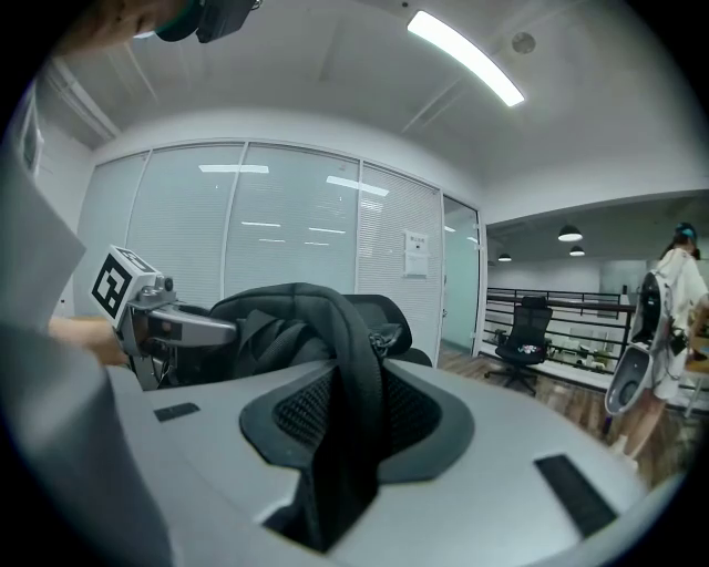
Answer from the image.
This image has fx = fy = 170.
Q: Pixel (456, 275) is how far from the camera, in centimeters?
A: Its depth is about 208.5 cm.
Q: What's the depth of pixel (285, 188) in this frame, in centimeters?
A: Roughly 125.8 cm from the viewpoint.
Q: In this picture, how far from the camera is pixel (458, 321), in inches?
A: The camera is 84.8 in from pixel (458, 321).
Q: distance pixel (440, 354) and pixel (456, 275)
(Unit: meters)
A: Around 1.246 m.
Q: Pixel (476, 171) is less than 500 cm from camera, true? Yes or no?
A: Yes
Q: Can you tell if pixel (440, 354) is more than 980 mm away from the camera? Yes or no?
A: Yes
